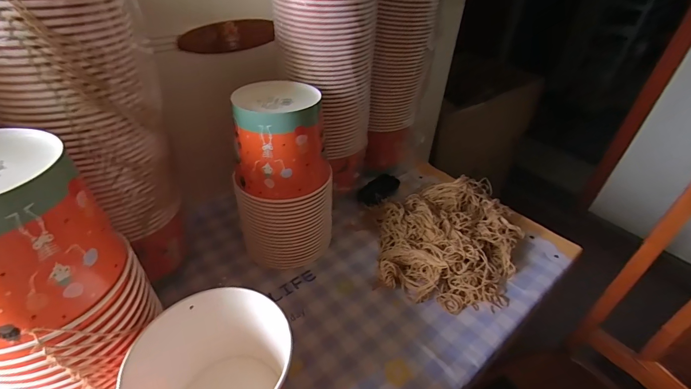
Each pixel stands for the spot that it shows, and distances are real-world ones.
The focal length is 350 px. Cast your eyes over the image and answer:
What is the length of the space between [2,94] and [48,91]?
3.8 cm

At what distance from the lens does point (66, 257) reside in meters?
0.301

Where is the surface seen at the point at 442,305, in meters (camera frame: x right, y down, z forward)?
(0.159, 0.181, 0.572)

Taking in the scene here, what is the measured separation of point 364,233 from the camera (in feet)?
2.327

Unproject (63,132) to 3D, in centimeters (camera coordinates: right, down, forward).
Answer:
(-30.0, -6.6, 37.2)

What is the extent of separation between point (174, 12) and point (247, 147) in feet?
0.865

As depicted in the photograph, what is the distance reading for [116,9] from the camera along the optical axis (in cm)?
35.9

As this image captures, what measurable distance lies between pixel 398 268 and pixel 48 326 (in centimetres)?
45.4

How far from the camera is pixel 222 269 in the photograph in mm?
617

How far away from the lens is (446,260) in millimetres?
575

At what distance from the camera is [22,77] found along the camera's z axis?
0.339 meters

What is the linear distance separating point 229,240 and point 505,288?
20.07 inches

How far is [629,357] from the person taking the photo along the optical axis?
2.538 feet

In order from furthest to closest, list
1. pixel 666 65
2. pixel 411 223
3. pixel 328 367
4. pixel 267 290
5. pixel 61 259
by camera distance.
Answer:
pixel 666 65 → pixel 411 223 → pixel 267 290 → pixel 328 367 → pixel 61 259

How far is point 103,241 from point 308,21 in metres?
0.397

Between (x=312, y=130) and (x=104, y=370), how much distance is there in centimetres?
37.1

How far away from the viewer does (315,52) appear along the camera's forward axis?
1.802 ft

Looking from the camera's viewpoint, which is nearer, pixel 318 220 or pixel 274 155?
pixel 274 155

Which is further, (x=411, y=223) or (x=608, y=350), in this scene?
(x=608, y=350)

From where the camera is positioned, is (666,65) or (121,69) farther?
(666,65)

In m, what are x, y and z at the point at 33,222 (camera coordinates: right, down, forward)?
(-0.244, 0.022, 0.274)

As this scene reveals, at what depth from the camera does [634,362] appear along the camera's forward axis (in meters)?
0.764

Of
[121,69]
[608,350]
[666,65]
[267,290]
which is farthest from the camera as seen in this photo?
[666,65]
